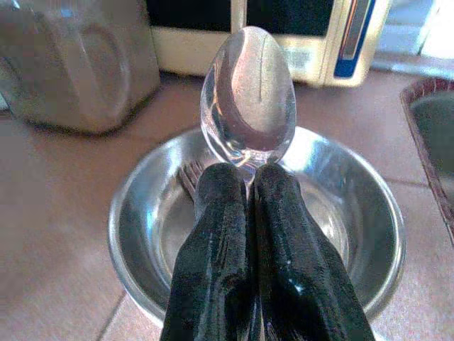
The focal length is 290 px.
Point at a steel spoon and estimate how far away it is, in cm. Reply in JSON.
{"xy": [249, 93], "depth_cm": 12.5}
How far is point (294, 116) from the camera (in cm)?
13.3
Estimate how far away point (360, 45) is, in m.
0.259
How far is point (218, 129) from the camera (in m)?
0.126
